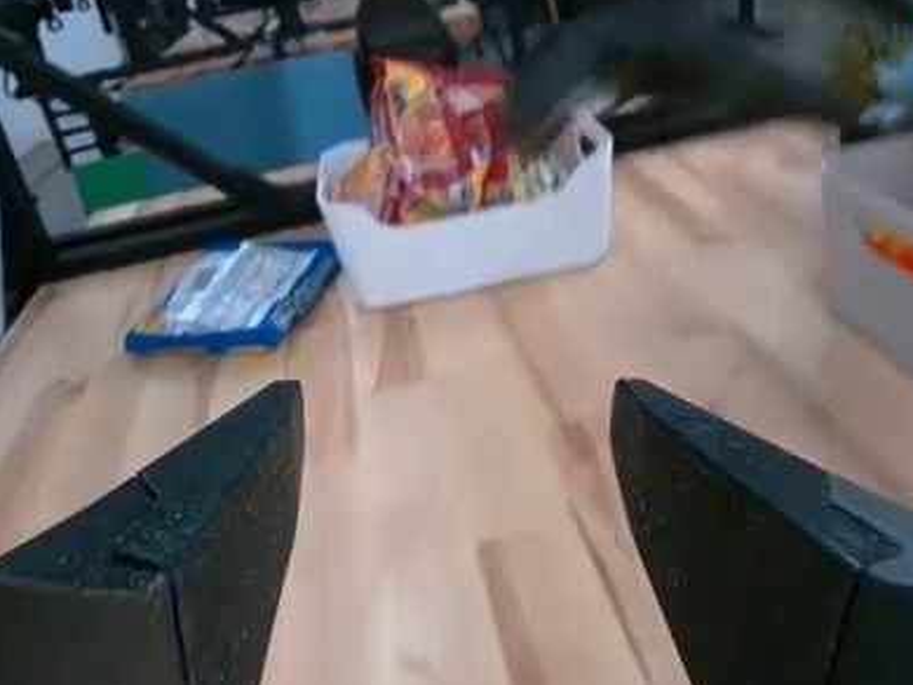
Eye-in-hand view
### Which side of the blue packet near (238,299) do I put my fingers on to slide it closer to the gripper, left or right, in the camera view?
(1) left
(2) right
(1)

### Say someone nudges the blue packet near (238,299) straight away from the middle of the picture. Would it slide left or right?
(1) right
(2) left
(2)

